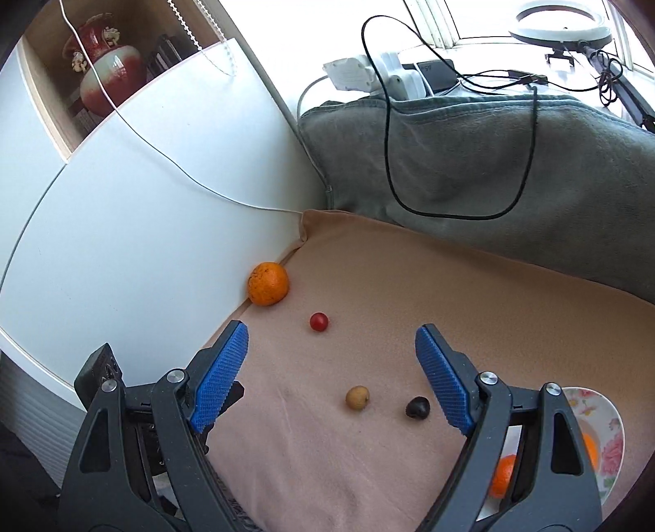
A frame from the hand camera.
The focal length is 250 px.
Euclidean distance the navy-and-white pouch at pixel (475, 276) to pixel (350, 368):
Not in the image.
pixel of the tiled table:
No tiled table in this image.
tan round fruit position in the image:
(357, 397)
